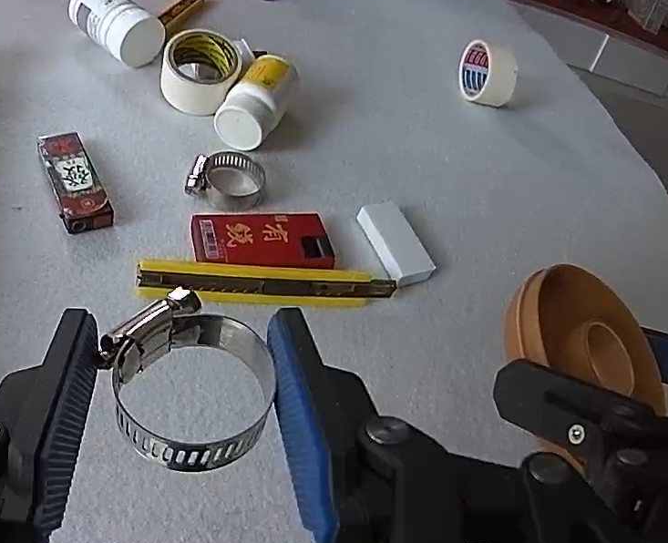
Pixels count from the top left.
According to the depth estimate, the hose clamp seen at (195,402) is 8.7 in from the camera.
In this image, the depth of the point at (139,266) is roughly 9.3 in.
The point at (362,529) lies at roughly 2.9 in from the camera.
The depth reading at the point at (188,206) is 11.2 in.
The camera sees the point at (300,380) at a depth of 3.9 in.
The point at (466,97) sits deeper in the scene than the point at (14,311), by 9.6 in.
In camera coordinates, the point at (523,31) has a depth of 24.6 in.
